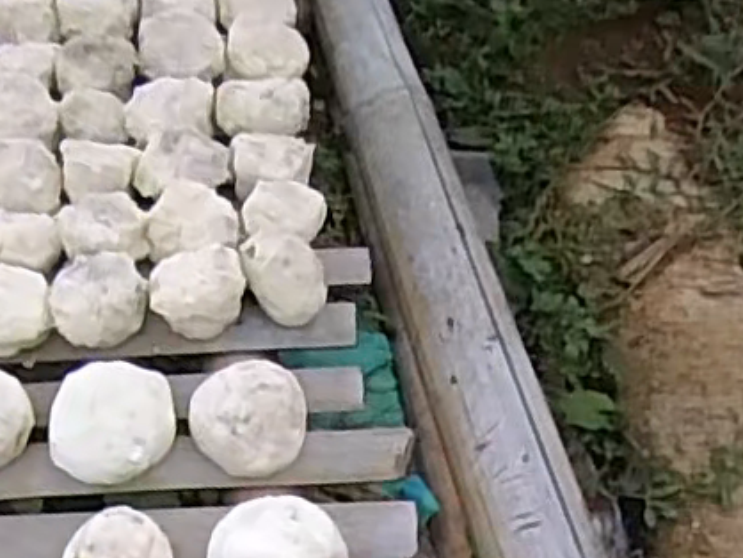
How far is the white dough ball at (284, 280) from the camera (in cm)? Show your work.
Endpoints: (283, 233), (283, 326)
Actual size ≈ 7.2 cm
Size in the image = 326 − 233 = 93 px
Focal length ≈ 1060 px
Distance from the camera = focal length × actual size / size in the image = 1060 × 7.2 / 93 = 82.1 cm
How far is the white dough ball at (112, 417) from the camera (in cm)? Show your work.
Endpoints: (47, 424), (177, 424)
Actual size ≈ 9.2 cm
Size in the image = 177 − 47 = 130 px
Distance from the camera = focal length × actual size / size in the image = 1060 × 9.2 / 130 = 75.0 cm
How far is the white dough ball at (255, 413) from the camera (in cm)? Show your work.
Endpoints: (247, 359), (247, 482)
Actual size ≈ 8.8 cm
Size in the image = 482 − 359 = 123 px
Distance from the camera = focal length × actual size / size in the image = 1060 × 8.8 / 123 = 75.8 cm
